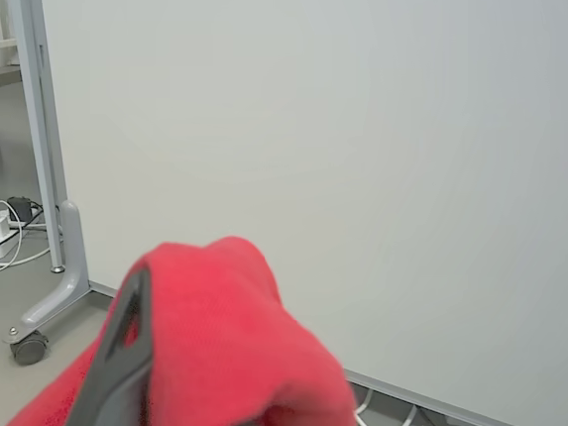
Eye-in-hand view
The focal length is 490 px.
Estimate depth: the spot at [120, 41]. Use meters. Approximately 0.672 m.
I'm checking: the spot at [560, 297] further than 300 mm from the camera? Yes.
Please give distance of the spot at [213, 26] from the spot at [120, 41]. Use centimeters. Approximately 14.8 cm.
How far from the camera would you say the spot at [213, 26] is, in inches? Approximately 24.5 in.
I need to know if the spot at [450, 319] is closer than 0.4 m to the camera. No.
